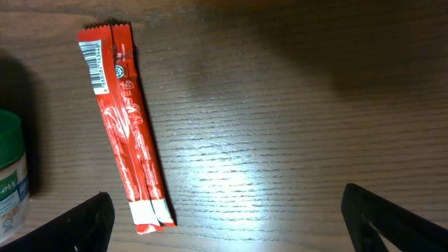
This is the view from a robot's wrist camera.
If the image gets a direction arrow showing which way the gripper must move to reach the jar, does it point left or right?
A) left
B) right
A) left
Does the left side of the frame lie nearer to the jar than the right side does?
A) no
B) yes
B) yes
Sorting the image centre and the green cap at (11, 136) by x ascending, which comes first, the object or the centre?
A) the centre
B) the object
B) the object
